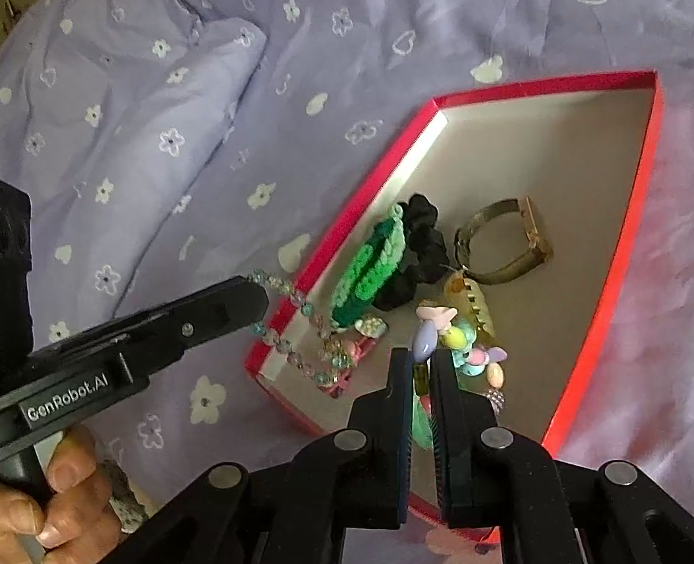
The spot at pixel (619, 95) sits 20.9 centimetres from the camera.
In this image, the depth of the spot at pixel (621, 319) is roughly 15.2 centimetres.
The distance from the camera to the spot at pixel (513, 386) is 17.2 centimetres.
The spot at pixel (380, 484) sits 7.2 centimetres from the camera.
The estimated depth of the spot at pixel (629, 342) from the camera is 14.4 centimetres.
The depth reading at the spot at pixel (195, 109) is 61.8 centimetres.
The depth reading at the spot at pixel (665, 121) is 18.6 centimetres.
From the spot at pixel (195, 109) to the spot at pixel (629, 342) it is 69.0 centimetres.
